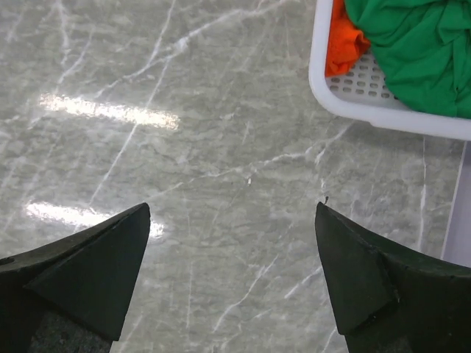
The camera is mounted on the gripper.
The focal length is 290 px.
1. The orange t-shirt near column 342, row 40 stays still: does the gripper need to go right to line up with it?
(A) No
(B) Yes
B
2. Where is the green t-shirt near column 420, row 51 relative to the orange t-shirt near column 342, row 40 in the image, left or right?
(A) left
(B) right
B
